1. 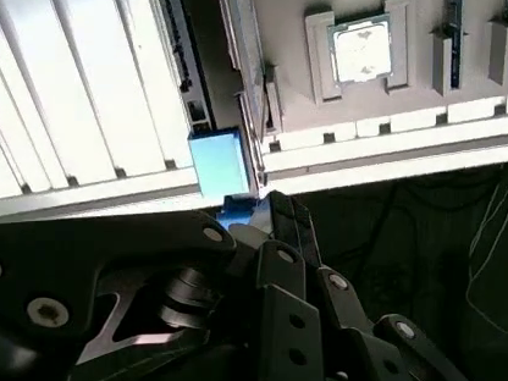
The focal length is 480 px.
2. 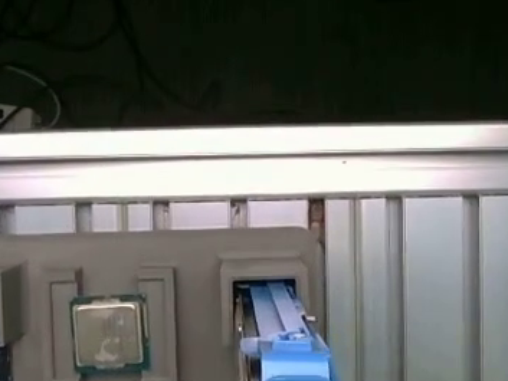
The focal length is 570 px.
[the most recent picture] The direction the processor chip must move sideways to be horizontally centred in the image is right.
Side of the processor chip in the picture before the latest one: right.
